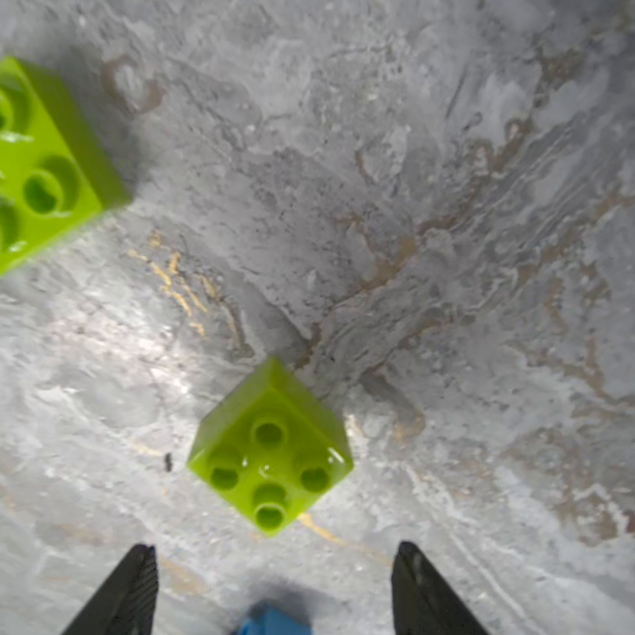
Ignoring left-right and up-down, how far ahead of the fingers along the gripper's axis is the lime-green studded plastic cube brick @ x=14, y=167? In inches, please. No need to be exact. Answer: roughly 1 in
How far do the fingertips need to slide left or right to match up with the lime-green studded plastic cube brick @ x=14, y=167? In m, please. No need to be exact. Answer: left 0.06 m
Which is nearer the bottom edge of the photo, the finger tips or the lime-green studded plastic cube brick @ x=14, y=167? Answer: the finger tips
